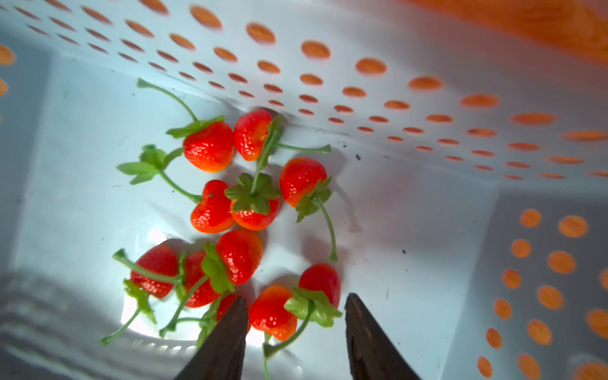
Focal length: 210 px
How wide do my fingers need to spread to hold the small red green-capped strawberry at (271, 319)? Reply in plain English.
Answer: It measures about 2.5 cm.
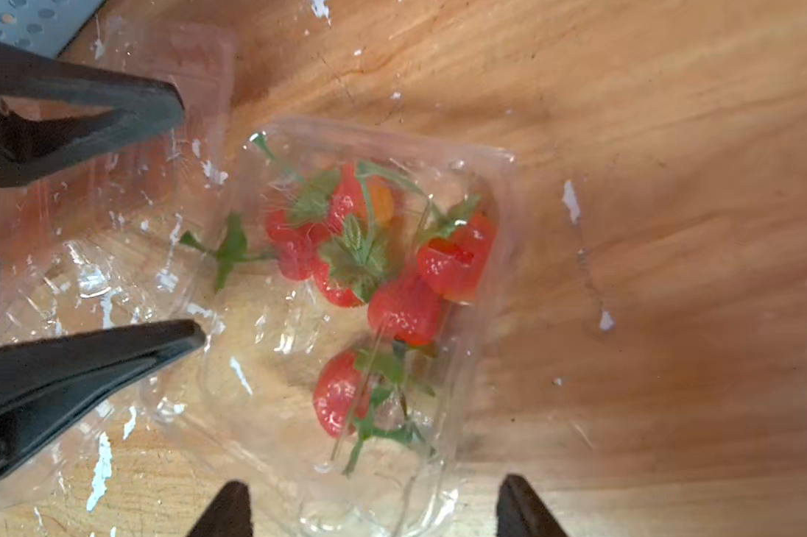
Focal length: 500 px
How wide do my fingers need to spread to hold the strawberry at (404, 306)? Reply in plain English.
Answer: It measures about 2.3 cm.
